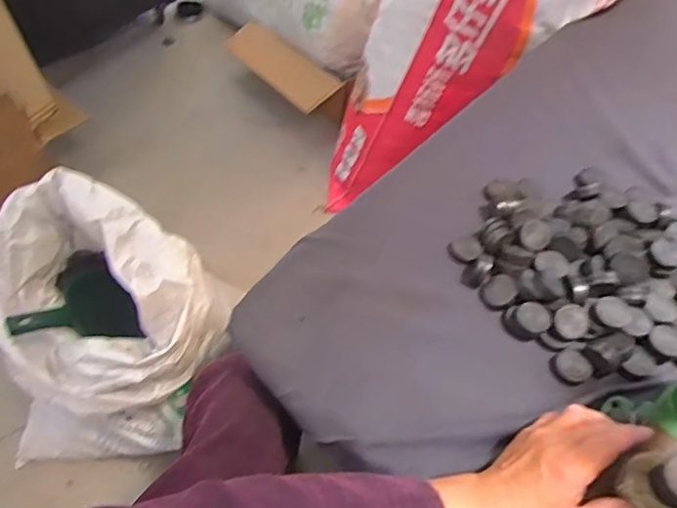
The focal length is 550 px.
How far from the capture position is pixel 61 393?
2.407ft

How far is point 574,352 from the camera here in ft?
1.812

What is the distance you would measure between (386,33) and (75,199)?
0.644m

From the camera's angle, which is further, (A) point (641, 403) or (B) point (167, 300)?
(B) point (167, 300)

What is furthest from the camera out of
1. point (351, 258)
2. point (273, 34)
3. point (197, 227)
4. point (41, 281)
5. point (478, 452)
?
point (273, 34)

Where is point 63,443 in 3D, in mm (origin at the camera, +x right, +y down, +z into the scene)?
(-468, 322, 910)

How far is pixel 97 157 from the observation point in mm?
1394

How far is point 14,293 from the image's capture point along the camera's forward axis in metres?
0.794

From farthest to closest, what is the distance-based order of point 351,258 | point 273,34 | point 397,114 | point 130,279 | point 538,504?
point 273,34, point 397,114, point 130,279, point 351,258, point 538,504

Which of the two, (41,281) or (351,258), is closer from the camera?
(351,258)

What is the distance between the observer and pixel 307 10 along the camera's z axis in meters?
1.352

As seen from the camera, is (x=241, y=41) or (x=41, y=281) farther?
(x=241, y=41)

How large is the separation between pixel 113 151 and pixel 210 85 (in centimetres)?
33.5

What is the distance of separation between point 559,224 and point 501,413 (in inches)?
8.61

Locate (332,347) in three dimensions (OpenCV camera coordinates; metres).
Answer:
(-0.007, 0.096, 0.569)

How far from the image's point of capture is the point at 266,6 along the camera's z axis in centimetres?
146.5

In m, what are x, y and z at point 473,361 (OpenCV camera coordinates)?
(0.143, 0.115, 0.597)

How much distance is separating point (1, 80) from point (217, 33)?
0.684 metres

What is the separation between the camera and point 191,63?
1.595 metres

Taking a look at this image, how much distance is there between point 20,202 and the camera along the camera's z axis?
802 millimetres

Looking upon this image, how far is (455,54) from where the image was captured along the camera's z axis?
38.86 inches

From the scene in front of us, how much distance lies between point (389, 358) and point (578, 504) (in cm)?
21.8

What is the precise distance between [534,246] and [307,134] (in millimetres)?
898
